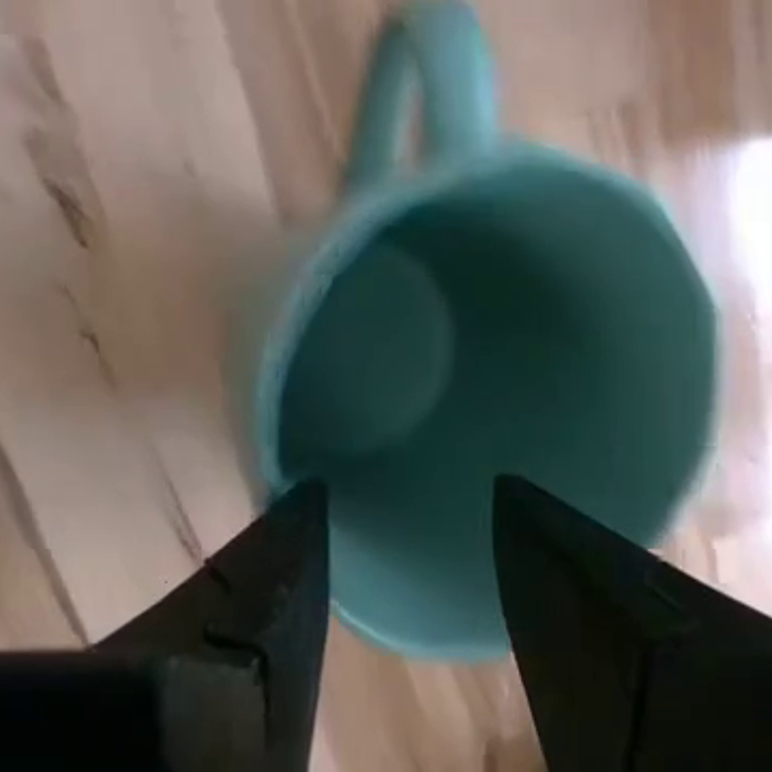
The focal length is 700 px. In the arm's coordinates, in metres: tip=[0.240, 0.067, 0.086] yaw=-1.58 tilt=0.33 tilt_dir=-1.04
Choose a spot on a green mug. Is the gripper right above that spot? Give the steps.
Green mug: at (490, 408)
Going straight down, the gripper lands at: (294, 392)
Error right in the picture: about 0.048 m
Error up in the picture: about -0.002 m
Picture right, in the arm's axes = (cos(yaw), sin(yaw)) = (cos(-1.58), sin(-1.58)) = (-0.009, -1.000)
Picture up, in the arm's axes = (-sin(yaw), cos(yaw)) = (1.000, -0.009)
Move = error right * picture right + error up * picture up = 0.048 * (-0.009, -1.000) + (-0.002) * (1.000, -0.009) = (-0.002, -0.048) m
Target = tip + move = (0.240, 0.067) + (-0.002, -0.048) = (0.238, 0.019) m
Distance to move = sqrt((-0.002)^2 + (-0.048)^2) = 0.048 m
Lined up (within 0.02 m)? 0.048 >= 0.02, so no
